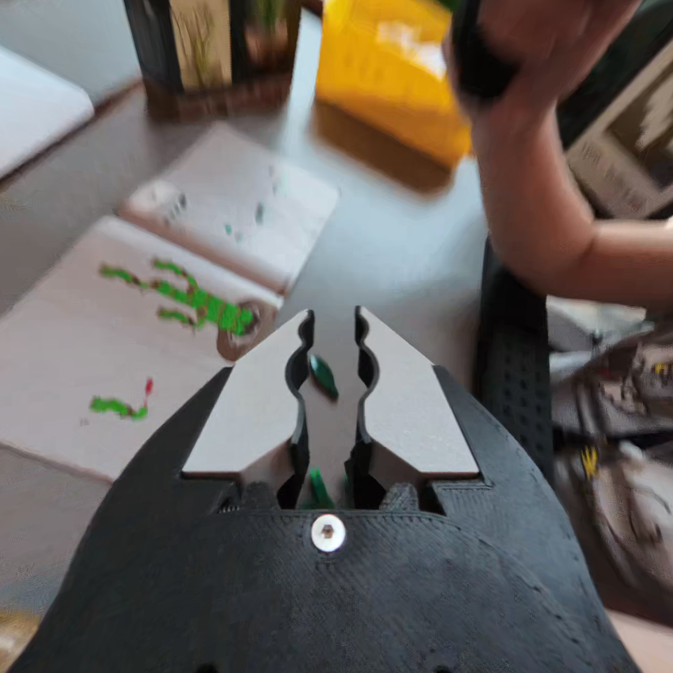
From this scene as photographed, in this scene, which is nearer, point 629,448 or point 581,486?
point 629,448

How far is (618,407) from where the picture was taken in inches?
12.35

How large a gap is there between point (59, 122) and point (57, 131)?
0.039ft

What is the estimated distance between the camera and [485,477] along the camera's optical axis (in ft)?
0.205

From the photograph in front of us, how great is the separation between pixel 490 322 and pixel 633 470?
0.647 ft

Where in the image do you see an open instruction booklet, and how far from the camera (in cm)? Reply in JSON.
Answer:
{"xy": [109, 346], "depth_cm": 22.5}

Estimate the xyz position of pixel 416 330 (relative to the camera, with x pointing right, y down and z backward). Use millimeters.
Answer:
(98, -7, -345)

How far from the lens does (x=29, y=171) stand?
25.8 cm

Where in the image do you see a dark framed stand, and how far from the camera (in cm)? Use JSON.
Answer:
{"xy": [215, 54], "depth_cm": 31.9}

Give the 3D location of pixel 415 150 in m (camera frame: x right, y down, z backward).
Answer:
(0.144, -0.336, -0.511)

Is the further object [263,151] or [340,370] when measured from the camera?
[263,151]

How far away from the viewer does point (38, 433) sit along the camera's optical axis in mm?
192

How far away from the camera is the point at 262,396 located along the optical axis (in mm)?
83

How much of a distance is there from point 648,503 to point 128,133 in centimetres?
64.4

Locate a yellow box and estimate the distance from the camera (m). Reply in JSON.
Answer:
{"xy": [386, 80], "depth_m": 0.402}

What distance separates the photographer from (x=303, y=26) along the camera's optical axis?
1.773 ft

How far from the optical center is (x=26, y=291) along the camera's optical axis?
8.66 inches

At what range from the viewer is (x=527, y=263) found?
0.342m

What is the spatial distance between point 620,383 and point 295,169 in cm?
47.6

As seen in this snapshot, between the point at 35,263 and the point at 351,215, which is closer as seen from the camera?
the point at 35,263
